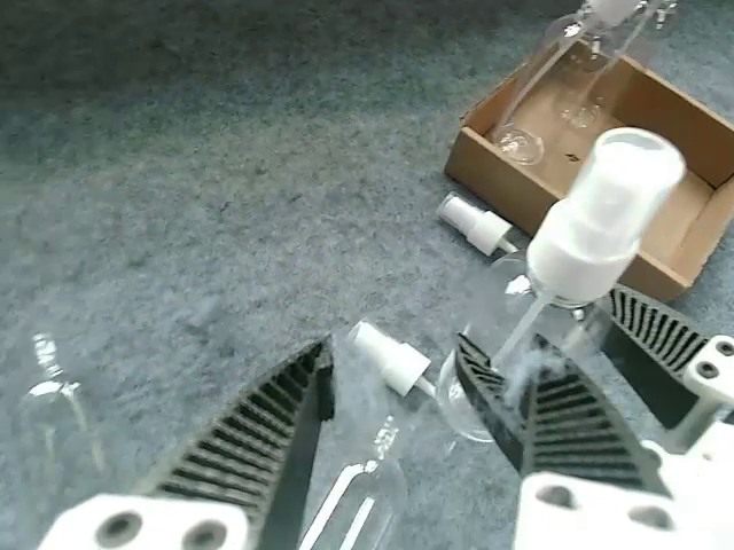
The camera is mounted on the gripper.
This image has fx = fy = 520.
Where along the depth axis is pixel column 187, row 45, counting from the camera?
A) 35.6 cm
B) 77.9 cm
A

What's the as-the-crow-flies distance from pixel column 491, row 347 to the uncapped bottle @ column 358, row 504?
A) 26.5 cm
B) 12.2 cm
B

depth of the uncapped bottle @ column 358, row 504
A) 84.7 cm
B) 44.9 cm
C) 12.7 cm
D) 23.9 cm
D

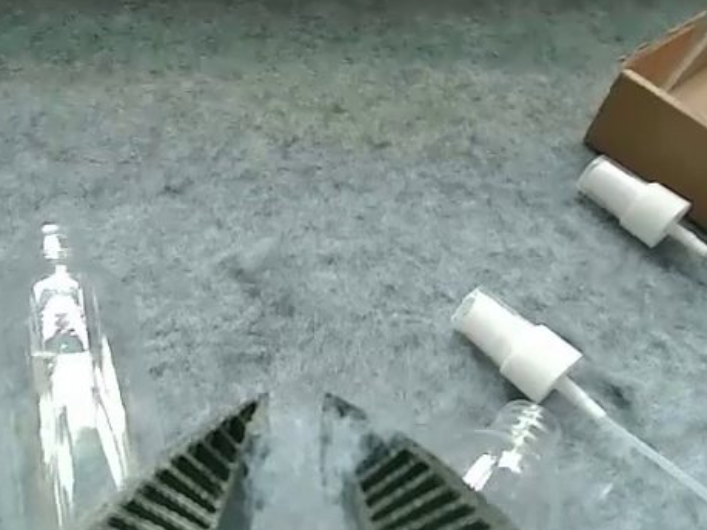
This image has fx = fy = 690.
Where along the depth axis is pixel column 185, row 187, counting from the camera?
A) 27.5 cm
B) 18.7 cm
A

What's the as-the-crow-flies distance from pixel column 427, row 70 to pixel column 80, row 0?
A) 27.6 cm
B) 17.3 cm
B

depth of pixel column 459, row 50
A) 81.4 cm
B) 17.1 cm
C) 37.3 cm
C

